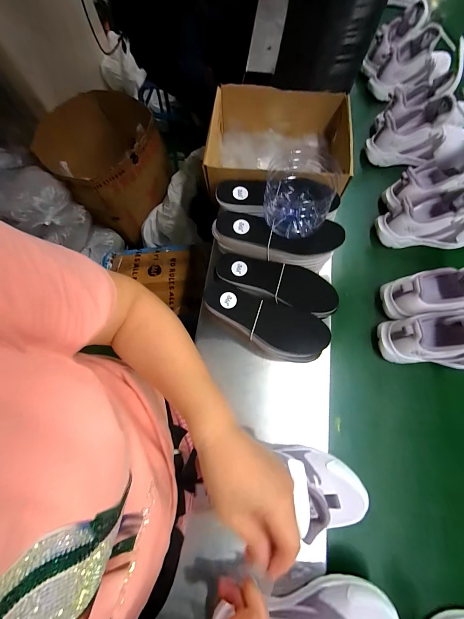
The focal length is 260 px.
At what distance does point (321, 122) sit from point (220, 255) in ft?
1.300

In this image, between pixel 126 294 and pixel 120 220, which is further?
pixel 120 220

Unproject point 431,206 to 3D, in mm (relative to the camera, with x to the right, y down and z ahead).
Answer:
(409, -212, 525)

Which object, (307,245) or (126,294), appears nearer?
(126,294)

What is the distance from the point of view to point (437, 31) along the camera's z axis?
57.1 centimetres

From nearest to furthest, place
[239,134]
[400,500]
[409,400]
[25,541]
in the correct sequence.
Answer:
[25,541]
[400,500]
[409,400]
[239,134]

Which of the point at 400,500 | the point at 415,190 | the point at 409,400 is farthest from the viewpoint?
the point at 415,190

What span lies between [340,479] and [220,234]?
0.404 m

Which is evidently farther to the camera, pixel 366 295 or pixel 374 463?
pixel 366 295

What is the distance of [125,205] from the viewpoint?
1.104 meters

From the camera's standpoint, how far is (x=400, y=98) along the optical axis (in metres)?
0.548

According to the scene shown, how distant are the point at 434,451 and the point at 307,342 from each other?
27.8 cm

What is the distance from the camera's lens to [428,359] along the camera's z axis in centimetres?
43.7

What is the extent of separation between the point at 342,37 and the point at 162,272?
58.8 cm

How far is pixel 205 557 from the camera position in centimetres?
46.0

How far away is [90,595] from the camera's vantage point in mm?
167

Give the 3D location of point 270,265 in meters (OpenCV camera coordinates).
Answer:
(0.067, -0.077, 0.453)

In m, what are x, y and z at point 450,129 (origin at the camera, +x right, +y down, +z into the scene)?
(0.508, -0.420, 0.589)

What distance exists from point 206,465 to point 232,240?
331 millimetres

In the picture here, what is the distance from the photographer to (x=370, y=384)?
474 mm

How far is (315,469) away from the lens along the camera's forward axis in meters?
0.368

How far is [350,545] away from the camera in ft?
1.371

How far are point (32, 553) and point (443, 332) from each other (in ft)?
1.916
